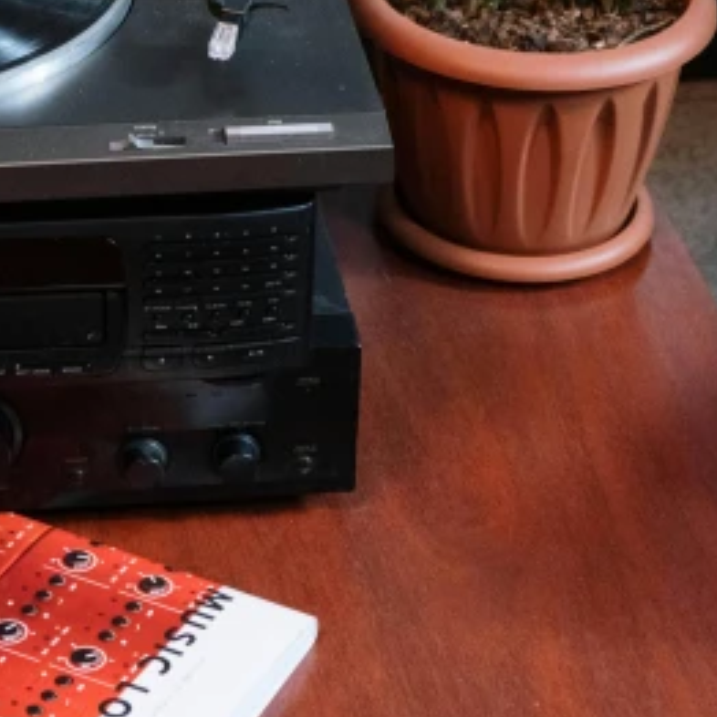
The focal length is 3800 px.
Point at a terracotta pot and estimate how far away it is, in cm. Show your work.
Position in the image: (524, 132)
Edges: (395, 138), (663, 127)
Apparent size = sqrt((663 - 395)^2 + (138 - 127)^2) = 268 px
Physical size: about 16.0 cm
Distance = focal length * physical size / apparent size = 3800 * 16.0 / 268 = 226.9 cm
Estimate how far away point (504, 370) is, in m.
2.215
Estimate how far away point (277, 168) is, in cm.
199.3
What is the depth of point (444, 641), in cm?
201.0
